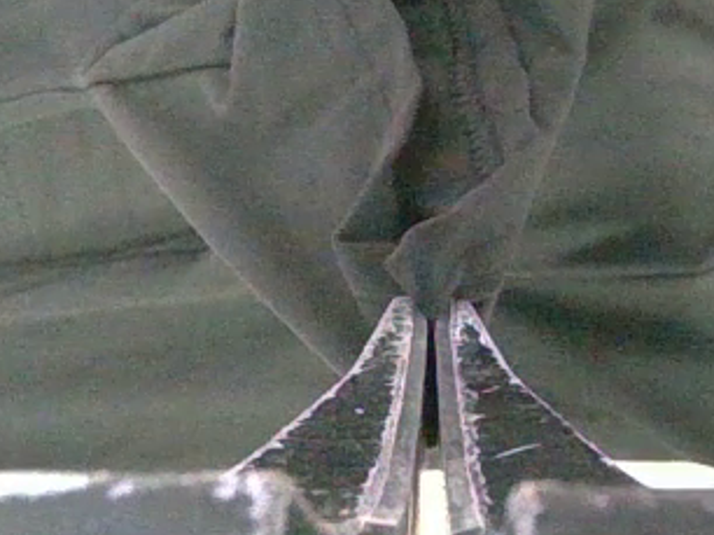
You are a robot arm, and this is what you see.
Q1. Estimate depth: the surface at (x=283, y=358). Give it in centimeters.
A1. 34.4 cm

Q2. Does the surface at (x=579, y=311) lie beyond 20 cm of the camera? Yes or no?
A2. yes

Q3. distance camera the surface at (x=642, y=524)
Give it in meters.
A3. 0.034 m

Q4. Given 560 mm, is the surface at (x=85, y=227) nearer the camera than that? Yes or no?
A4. yes

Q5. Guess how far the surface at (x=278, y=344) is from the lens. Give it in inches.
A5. 13.4 in

